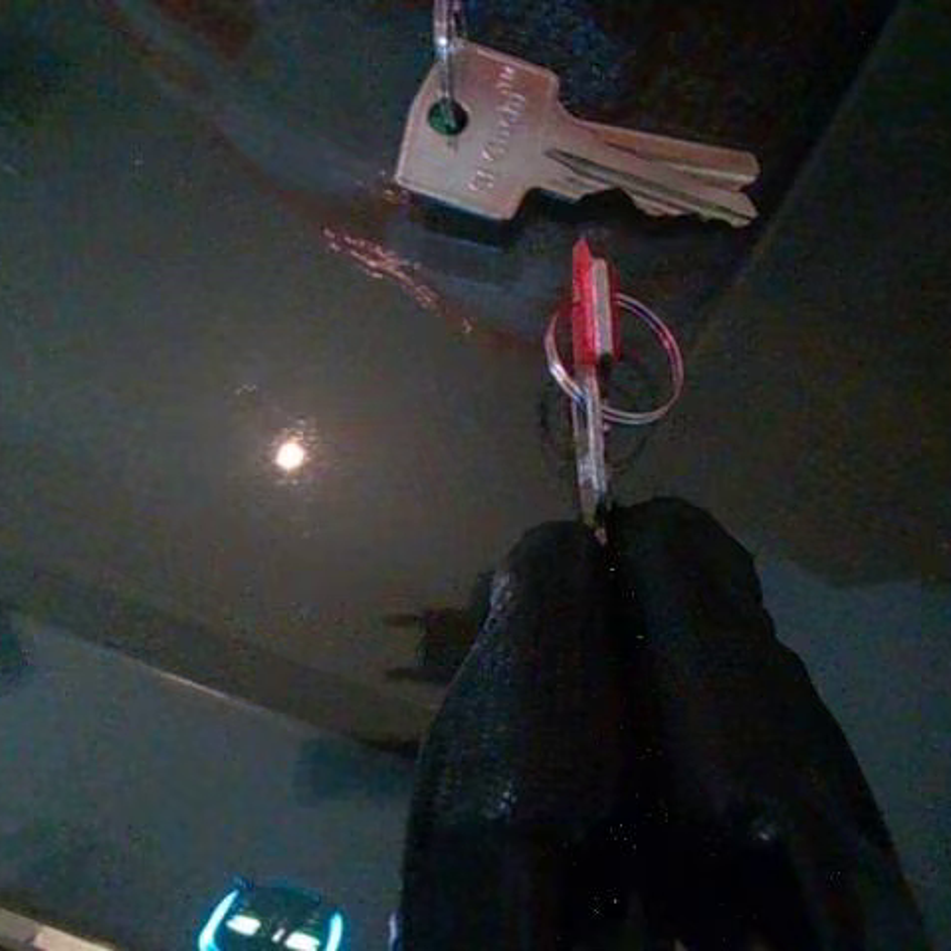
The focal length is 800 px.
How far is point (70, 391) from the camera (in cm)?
12.4
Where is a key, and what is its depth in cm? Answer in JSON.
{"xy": [516, 143], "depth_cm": 12.6}
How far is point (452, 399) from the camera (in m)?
0.13
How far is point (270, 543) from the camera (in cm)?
12.4
